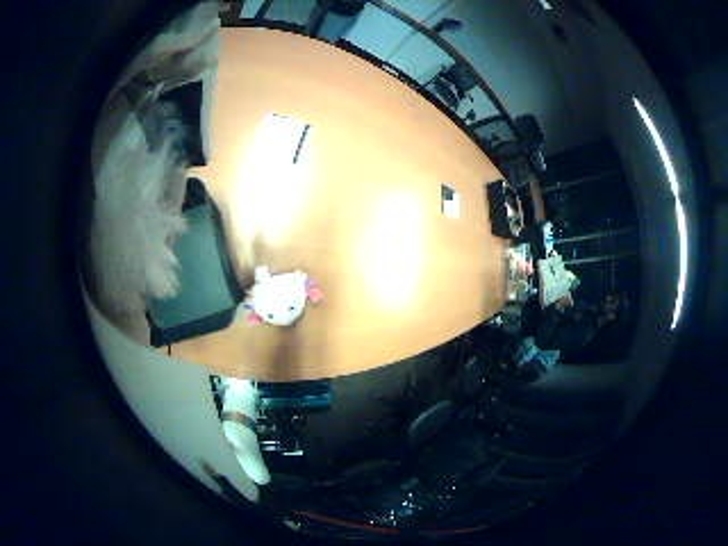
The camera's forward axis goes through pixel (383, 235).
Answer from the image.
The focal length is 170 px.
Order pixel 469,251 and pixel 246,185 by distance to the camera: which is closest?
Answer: pixel 246,185
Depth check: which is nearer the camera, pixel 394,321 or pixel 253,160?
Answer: pixel 253,160
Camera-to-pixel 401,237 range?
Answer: around 61.4 cm
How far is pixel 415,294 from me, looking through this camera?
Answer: around 62.0 cm
